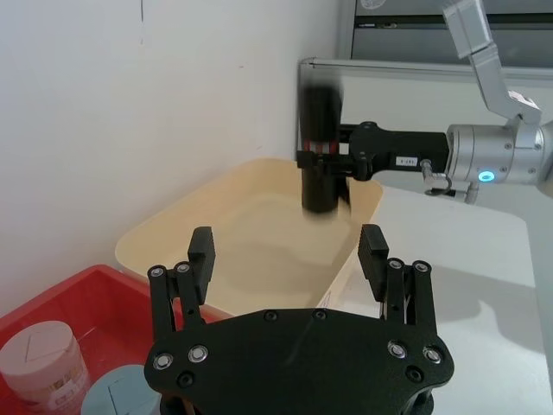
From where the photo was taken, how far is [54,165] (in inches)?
13.88

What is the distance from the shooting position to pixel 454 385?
34.4 centimetres

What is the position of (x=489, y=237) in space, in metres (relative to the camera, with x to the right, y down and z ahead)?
(0.380, 0.052, 0.599)

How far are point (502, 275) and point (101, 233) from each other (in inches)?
22.48

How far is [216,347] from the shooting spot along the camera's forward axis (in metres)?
0.10

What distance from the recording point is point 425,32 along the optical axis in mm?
770

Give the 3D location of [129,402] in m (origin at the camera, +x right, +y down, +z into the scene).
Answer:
(-0.096, 0.128, 0.221)

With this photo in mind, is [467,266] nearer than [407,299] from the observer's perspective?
No

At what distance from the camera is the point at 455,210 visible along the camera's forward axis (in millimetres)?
682

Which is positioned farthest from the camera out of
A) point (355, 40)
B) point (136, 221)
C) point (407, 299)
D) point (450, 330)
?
point (355, 40)

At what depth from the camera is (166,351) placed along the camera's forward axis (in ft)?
0.35

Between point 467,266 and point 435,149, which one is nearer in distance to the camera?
point 435,149

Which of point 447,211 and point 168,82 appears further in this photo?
point 447,211

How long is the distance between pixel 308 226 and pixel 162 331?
19.48 inches

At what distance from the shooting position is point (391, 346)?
0.345 ft

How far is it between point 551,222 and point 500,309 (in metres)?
0.37

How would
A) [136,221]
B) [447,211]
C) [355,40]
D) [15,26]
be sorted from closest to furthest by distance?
[15,26] → [136,221] → [447,211] → [355,40]

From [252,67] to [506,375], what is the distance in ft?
1.90

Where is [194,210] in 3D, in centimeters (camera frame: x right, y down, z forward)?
(-12.6, 0.4, 52.9)

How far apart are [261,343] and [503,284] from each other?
1.690ft

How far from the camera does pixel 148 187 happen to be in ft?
1.56

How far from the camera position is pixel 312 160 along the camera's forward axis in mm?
359

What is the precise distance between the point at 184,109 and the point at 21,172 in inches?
9.23
